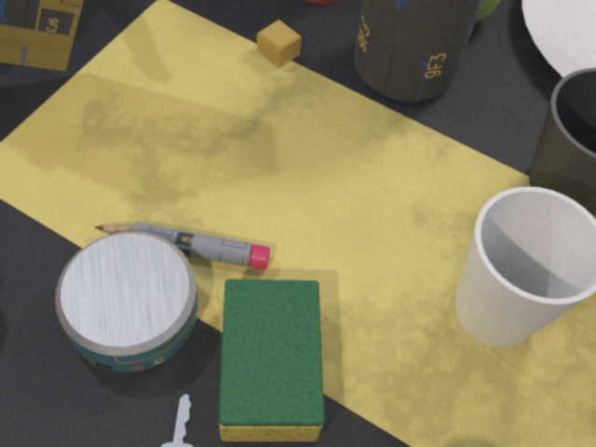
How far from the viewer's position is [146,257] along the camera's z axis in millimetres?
448

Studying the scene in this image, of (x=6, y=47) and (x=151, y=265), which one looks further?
(x=6, y=47)

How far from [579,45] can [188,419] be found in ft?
1.50

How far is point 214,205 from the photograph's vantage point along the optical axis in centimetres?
51.4

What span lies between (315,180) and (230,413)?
19.9cm

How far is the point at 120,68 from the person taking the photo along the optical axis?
22.74 inches

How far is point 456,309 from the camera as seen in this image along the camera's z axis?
0.48 m

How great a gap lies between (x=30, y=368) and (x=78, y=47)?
0.28m

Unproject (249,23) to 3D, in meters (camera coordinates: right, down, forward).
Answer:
(-0.042, -0.172, 0.615)

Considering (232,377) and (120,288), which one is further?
(120,288)

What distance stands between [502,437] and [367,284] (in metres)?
0.13

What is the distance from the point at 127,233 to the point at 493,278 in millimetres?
228

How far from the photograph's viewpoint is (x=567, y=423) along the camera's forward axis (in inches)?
17.54

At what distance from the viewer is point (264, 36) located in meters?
0.58

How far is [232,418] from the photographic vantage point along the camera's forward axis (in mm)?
396

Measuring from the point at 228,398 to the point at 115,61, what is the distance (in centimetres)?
31.2

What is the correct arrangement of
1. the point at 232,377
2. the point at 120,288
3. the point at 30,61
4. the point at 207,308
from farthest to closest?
the point at 30,61 → the point at 207,308 → the point at 120,288 → the point at 232,377

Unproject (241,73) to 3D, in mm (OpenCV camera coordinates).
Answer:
(-46, -123, 584)

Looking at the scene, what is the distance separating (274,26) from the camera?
0.58 m

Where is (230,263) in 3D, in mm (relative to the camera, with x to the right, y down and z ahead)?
(-46, 27, 482)

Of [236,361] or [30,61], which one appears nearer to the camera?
[236,361]

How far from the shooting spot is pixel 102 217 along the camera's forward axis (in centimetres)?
50.2

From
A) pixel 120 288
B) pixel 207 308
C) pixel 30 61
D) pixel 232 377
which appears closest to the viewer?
pixel 232 377
